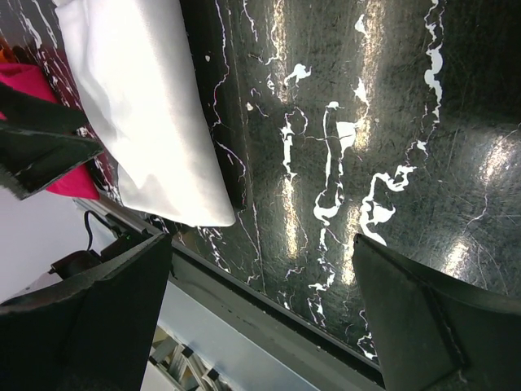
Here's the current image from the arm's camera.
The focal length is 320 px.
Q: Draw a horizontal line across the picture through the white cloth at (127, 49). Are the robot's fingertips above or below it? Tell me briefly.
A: The robot's fingertips appear below the white cloth at (127, 49) in the picture.
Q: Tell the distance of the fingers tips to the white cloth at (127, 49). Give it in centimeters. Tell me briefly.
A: The gap is 17.9 cm.
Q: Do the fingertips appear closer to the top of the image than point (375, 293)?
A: Yes.
